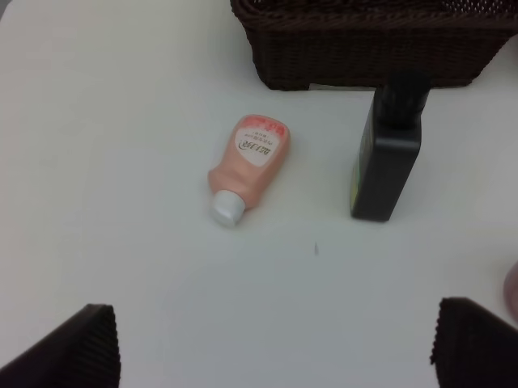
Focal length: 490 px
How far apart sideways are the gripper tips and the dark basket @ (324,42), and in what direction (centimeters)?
Right: 5.8 centimeters.
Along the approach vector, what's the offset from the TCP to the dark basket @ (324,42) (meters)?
0.385 meters.
